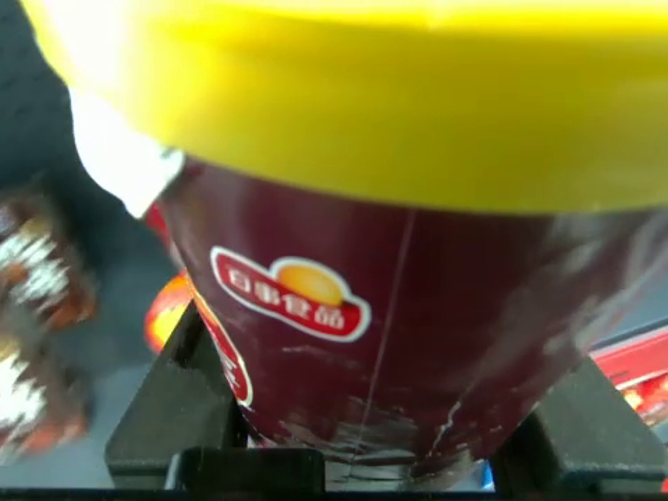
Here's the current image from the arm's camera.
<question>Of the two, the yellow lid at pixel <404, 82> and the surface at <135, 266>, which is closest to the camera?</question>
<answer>yellow lid at pixel <404, 82></answer>
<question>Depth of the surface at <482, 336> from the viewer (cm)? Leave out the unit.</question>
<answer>5.2</answer>
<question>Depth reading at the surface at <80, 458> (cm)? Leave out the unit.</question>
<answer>35.2</answer>
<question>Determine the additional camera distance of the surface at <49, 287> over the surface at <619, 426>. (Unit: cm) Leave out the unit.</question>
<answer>34.3</answer>
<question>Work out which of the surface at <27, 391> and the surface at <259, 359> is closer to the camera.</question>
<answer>surface at <259, 359></answer>
